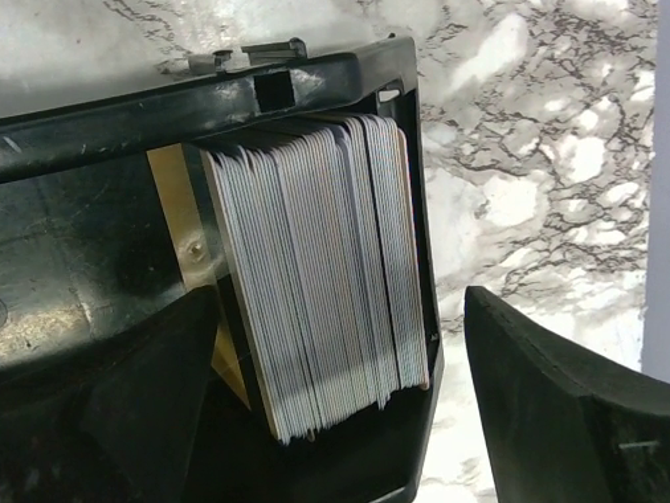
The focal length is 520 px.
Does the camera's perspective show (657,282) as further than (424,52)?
Yes

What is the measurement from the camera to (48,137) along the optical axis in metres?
0.09

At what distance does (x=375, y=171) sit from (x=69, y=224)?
99mm

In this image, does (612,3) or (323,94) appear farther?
(612,3)

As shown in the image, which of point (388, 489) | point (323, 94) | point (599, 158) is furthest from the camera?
point (599, 158)

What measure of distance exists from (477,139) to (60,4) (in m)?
0.15

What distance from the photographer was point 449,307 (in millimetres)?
230

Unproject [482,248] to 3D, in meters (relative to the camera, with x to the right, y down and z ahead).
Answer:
(0.065, -0.002, 0.226)

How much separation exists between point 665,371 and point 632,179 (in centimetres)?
13.9

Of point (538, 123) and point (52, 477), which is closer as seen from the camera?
point (52, 477)

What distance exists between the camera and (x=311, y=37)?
171 mm

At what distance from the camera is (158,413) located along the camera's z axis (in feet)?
0.35

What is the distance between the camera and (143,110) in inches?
3.56

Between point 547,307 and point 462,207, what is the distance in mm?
79

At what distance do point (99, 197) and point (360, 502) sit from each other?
0.385 feet

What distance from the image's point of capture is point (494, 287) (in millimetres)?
236

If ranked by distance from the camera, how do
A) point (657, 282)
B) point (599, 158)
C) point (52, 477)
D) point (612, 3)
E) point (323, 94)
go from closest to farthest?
1. point (52, 477)
2. point (323, 94)
3. point (612, 3)
4. point (599, 158)
5. point (657, 282)

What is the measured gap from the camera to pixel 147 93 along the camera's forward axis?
0.09 m

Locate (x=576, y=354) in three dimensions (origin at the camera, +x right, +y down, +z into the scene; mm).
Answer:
(43, 18, 91)

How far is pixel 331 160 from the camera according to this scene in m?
0.12

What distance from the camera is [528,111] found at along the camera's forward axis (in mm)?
211

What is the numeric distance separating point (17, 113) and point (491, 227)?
0.18 m

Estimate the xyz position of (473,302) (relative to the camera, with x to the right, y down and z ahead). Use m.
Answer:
(0.038, 0.014, 0.139)
